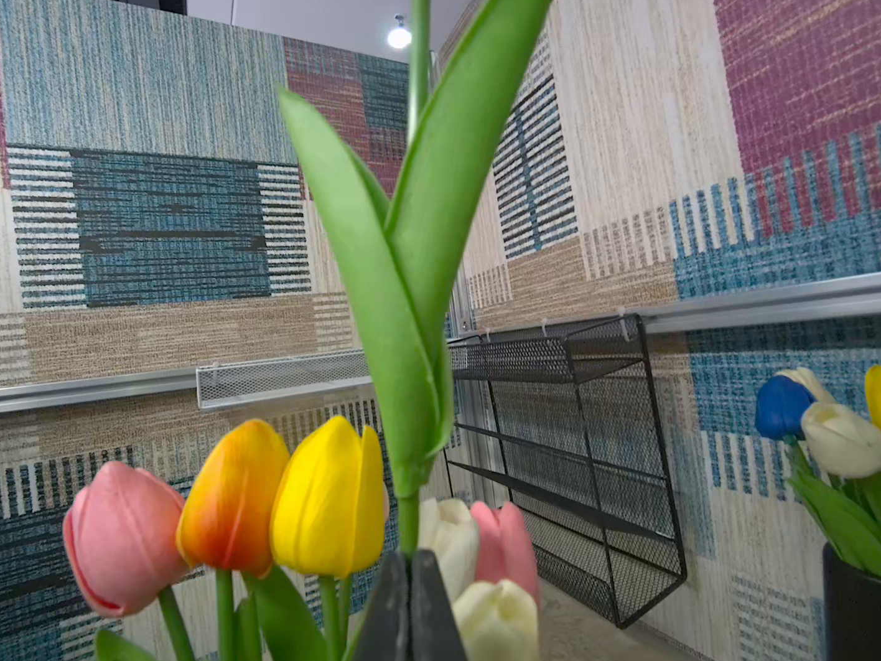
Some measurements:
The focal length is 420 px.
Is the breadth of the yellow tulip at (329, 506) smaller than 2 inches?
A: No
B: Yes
B: Yes
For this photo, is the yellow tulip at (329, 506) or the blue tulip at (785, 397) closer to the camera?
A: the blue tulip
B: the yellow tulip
B: the yellow tulip
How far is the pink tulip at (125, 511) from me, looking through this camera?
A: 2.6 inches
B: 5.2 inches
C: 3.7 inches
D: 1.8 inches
B: 5.2 inches
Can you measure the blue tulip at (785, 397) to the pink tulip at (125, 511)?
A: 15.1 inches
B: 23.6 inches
A: 15.1 inches
